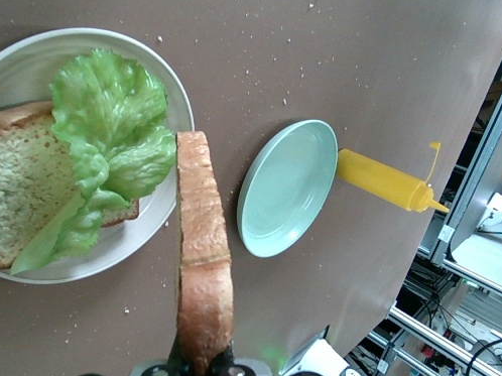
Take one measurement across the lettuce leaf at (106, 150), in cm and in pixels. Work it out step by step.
Physical size ≈ 15.0 cm
Edge pixels: (84, 253), (126, 59)
Apparent size = √((126 - 84)² + (253 - 59)²) = 198 px
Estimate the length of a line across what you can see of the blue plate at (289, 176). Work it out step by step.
Physical size ≈ 19.7 cm
Edge pixels: (253, 253), (319, 121)
Apparent size = √((319 - 253)² + (253 - 121)²) = 148 px
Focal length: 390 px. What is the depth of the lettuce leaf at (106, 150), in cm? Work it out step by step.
Distance = focal length × physical size / apparent size = 390 × 15.0 / 198 = 29.5 cm
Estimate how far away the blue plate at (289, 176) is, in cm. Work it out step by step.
Distance = focal length × physical size / apparent size = 390 × 19.7 / 148 = 51.9 cm
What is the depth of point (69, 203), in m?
0.286
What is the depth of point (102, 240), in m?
0.352
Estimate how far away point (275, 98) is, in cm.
46.4
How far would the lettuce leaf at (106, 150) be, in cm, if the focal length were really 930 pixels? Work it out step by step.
Distance = focal length × physical size / apparent size = 930 × 15.0 / 198 = 70.5 cm
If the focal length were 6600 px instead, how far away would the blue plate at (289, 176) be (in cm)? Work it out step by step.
Distance = focal length × physical size / apparent size = 6600 × 19.7 / 148 = 878.5 cm
